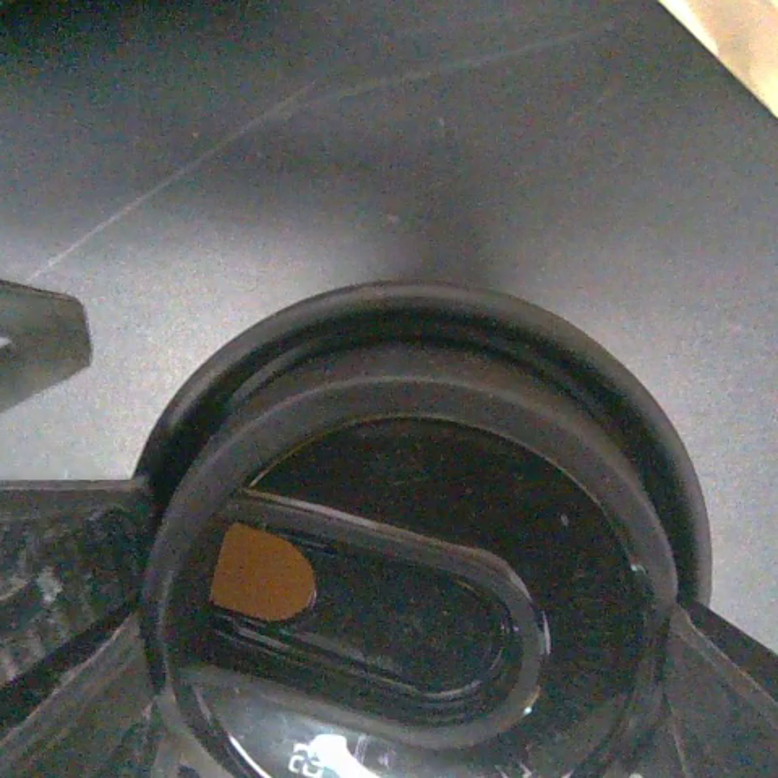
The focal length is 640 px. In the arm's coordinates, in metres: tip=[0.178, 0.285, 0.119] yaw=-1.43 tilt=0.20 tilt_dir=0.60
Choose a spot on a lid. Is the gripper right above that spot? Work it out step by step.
Lid: pixel (412, 551)
Where the gripper would land: (407, 611)
Error right in the image ≈ 0.001 m
Error up in the image ≈ 0.016 m
Image right, in the arm's axes = (cos(yaw), sin(yaw)) = (cos(-1.43), sin(-1.43)) = (0.140, -0.990)
Image up, in the arm's axes = (-sin(yaw), cos(yaw)) = (0.990, 0.140)
Move = error right · image right + error up · image up = 0.001 · (0.140, -0.990) + 0.016 · (0.990, 0.140) = (0.016, 0.001) m
Target = tip + move = (0.178, 0.285) + (0.016, 0.001) = (0.194, 0.286) m
Length of the move = √(0.016² + 0.001²) = 0.016 m
Lined up (within 0.02 m)? 0.016 < 0.02, so yes
